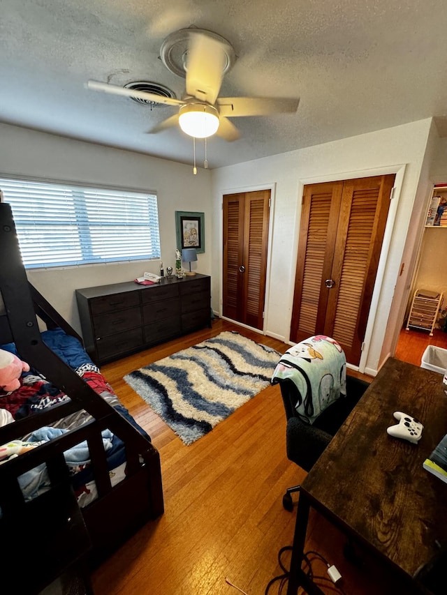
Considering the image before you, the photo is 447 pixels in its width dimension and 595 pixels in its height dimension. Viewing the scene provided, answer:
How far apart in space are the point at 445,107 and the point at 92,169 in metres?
3.23

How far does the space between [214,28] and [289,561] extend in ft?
8.32

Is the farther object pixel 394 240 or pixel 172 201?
pixel 172 201

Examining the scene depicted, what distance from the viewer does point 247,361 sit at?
9.19ft

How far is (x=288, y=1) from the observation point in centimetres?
91

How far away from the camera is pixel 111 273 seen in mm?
3033

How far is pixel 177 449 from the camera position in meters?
1.73

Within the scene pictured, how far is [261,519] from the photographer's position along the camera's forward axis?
132 cm

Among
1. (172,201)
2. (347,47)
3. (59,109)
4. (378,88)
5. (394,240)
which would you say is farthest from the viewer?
(172,201)

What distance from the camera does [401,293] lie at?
8.39ft

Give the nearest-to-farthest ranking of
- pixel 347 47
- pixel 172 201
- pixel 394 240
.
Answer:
pixel 347 47
pixel 394 240
pixel 172 201

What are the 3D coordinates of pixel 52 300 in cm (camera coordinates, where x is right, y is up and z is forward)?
(-192, -3, 263)

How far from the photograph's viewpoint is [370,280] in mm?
2391

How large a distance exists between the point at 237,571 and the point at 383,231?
268cm

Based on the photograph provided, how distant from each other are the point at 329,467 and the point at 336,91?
2.09 metres

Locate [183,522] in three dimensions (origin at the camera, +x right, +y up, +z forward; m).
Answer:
(-0.22, -1.26, 1.31)

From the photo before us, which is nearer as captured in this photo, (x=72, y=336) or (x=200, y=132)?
(x=200, y=132)

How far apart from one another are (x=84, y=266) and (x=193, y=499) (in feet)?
8.44

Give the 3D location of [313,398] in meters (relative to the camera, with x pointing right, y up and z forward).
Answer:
(0.48, -0.54, 1.24)

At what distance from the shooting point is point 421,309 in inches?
144

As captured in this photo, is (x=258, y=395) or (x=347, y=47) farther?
(x=258, y=395)

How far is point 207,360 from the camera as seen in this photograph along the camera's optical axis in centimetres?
281

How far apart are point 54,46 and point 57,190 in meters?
1.65
